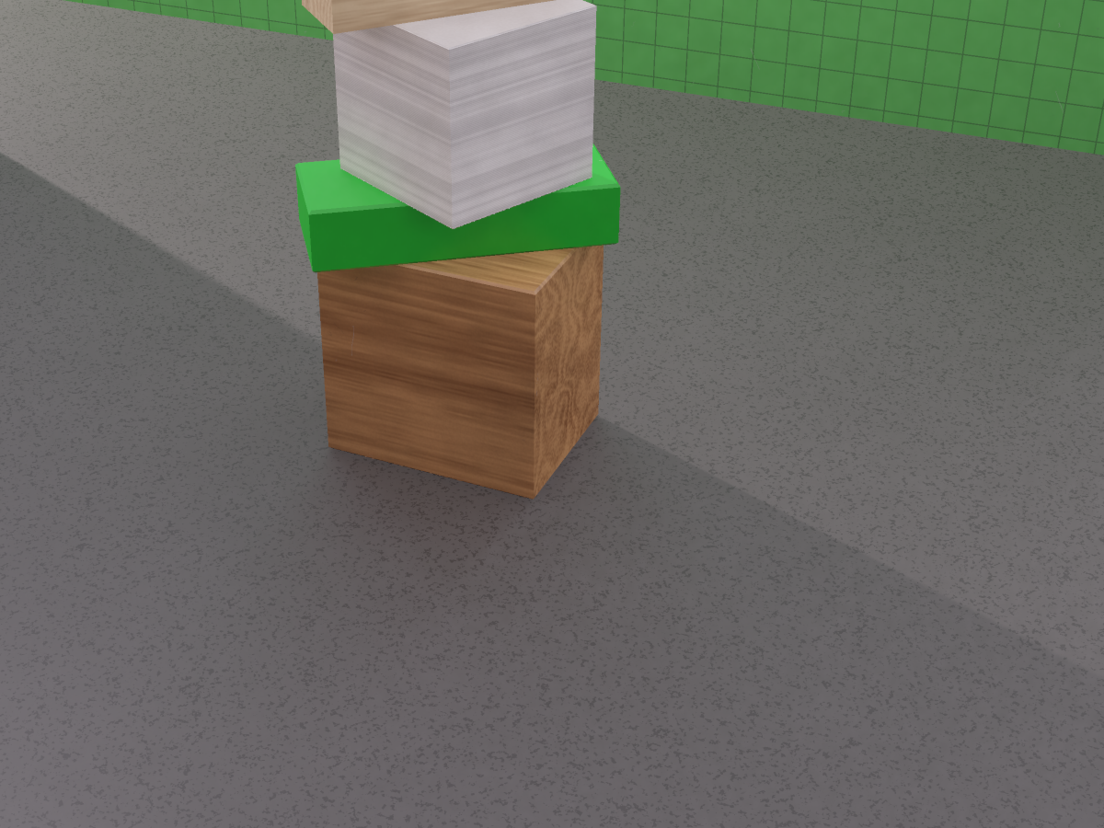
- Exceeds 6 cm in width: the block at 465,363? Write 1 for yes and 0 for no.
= 1
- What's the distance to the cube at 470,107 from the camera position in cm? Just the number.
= 55.8
